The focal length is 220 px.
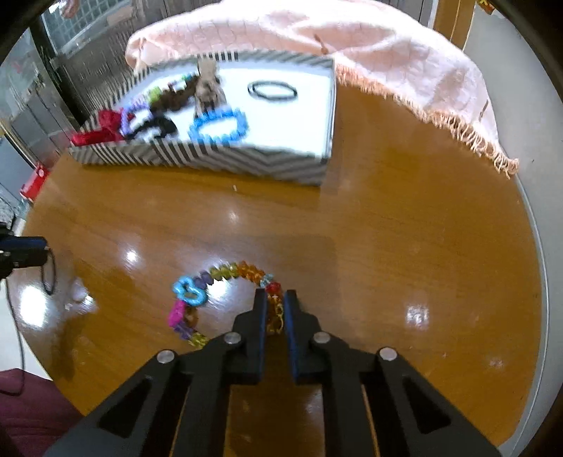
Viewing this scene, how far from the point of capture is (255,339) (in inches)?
3.22

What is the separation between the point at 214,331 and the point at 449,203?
24.6 centimetres

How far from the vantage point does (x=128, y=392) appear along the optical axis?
0.146 feet

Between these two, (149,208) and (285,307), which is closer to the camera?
(285,307)

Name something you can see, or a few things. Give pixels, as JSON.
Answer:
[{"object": "colourful plastic bead bracelet", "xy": [218, 272]}]

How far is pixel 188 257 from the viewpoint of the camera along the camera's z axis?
0.494 ft

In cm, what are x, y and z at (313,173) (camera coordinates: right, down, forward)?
(3.1, -5.0, 15.5)

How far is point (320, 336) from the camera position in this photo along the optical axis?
78 millimetres

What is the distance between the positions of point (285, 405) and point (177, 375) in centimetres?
8.7

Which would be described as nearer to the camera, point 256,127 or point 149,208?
point 149,208

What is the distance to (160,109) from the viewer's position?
0.702ft

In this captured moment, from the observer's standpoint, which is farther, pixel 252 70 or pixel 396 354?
pixel 252 70

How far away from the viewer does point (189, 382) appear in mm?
63

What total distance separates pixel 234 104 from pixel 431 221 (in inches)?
9.81

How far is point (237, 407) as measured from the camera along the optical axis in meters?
0.11

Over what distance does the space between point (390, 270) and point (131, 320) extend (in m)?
0.20

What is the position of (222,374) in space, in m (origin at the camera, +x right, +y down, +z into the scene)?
(-0.017, 0.045, 0.061)

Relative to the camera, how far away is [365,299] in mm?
135
